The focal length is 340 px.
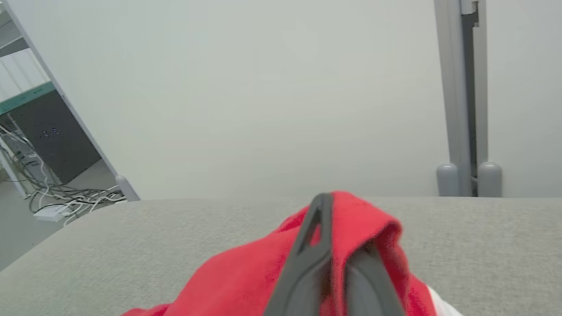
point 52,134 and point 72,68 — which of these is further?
point 52,134

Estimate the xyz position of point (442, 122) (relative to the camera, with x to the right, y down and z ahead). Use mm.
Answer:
(268, -62, 530)

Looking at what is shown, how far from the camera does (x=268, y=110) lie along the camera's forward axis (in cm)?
70.1

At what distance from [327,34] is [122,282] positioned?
453 mm

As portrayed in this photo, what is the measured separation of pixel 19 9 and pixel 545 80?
1144mm

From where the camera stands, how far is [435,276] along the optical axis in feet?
0.746

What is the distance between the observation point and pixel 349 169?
2.209ft

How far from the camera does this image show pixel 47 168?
1.984 meters

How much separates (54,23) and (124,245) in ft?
2.285

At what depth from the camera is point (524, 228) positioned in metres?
0.242

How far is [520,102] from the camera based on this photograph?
0.456m

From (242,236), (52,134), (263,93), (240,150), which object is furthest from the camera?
(52,134)

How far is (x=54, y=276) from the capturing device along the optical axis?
1.433 feet

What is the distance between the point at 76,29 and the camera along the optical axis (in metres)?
0.857

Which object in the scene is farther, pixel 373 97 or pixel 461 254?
pixel 373 97

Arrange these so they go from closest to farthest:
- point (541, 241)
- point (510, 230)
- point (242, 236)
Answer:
point (541, 241) → point (510, 230) → point (242, 236)

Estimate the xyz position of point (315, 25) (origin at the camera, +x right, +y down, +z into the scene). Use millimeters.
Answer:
(57, -217, 561)

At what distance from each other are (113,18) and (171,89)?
17.7cm

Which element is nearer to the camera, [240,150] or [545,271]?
[545,271]

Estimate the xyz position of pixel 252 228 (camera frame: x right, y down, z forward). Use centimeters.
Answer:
(-3.2, 7.9, 38.0)

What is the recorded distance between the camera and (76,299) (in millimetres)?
370

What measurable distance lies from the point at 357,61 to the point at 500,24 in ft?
0.706

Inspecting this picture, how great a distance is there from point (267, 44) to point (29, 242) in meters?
1.512
